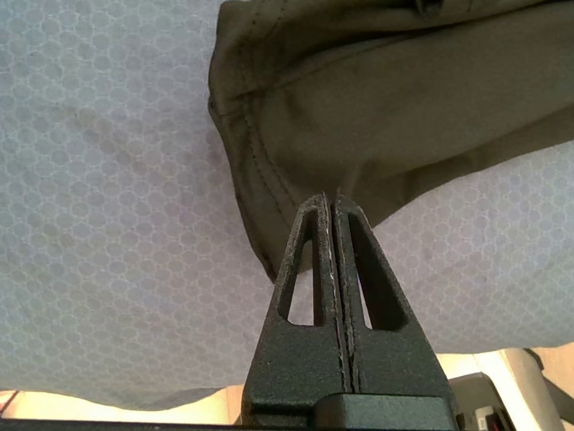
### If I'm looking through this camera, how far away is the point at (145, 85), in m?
0.166 m

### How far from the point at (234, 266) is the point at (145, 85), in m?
0.087 m

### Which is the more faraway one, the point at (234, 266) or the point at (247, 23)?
The point at (234, 266)

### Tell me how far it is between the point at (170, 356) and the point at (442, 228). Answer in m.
0.150 m

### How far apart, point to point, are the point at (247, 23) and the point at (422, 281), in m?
0.138 m

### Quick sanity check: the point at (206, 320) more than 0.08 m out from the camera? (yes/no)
Yes

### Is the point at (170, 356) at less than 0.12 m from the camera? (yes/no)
No

